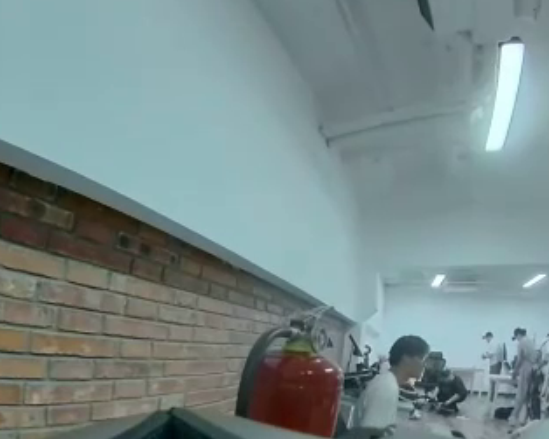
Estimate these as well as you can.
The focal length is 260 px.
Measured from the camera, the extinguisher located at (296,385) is 11.2in away.
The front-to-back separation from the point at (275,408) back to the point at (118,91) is 9.9in.
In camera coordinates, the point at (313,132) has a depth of 83.7in.
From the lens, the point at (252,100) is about 46.8in away.
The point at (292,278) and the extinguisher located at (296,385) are 40.1in apart.
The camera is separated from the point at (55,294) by 16.6in.
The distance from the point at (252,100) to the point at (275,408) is 46.6in.
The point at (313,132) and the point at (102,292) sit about 76.2in from each other.
